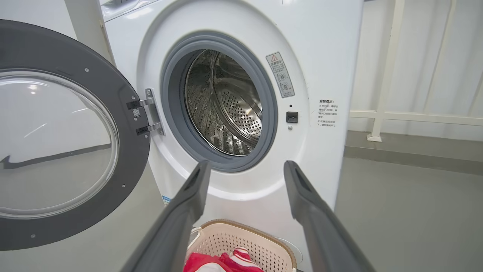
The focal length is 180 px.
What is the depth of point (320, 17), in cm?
26.6
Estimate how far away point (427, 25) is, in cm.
85.6
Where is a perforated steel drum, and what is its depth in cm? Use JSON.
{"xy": [222, 99], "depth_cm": 87.1}
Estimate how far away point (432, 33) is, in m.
0.858
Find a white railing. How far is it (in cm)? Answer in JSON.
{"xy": [378, 114], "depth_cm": 106.3}
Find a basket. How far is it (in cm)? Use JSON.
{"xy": [223, 234], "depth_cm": 59.2}
